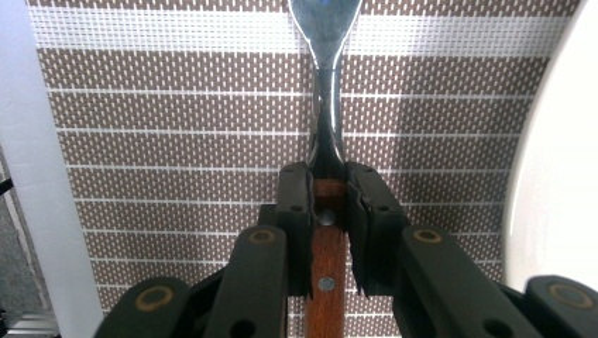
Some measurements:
Q: Please report the distance between the lens and the surface at [329, 131].
A: I'd say 8.5 cm.
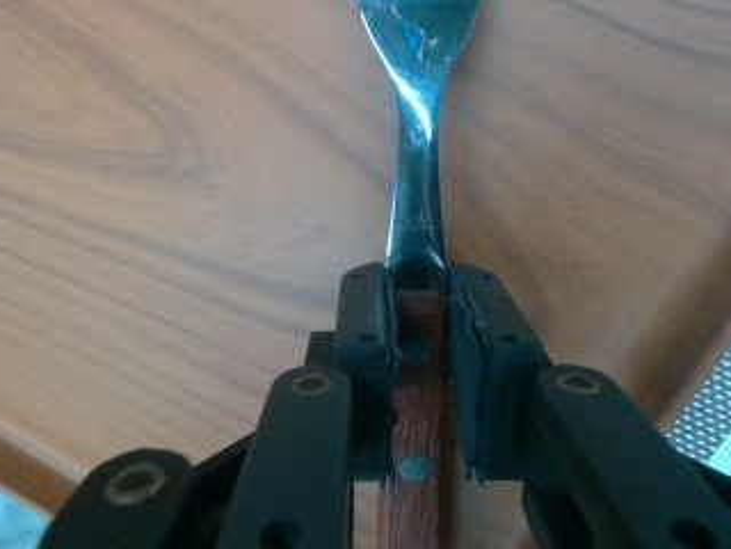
Q: Please report the distance between the lens and the surface at [186, 110].
A: I'd say 12.4 cm.
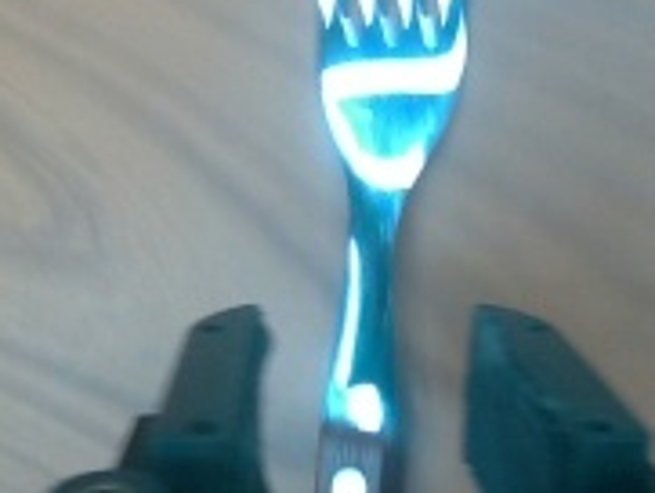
Q: Please report the distance between the lens and the surface at [577, 465].
A: I'd say 7.2 cm.
